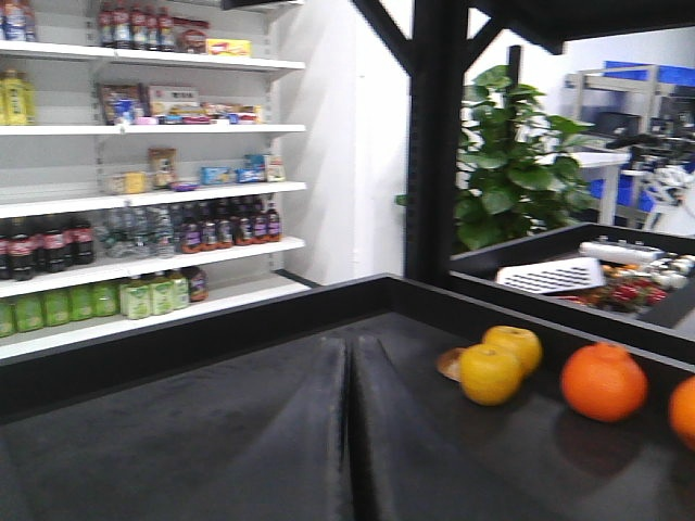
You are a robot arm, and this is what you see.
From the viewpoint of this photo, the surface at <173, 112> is two hundred fifty centimetres away.
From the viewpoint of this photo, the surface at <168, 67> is two hundred fifty centimetres away.
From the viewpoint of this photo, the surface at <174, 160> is two hundred fifty-six centimetres away.
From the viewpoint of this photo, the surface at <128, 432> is sixty-four centimetres away.
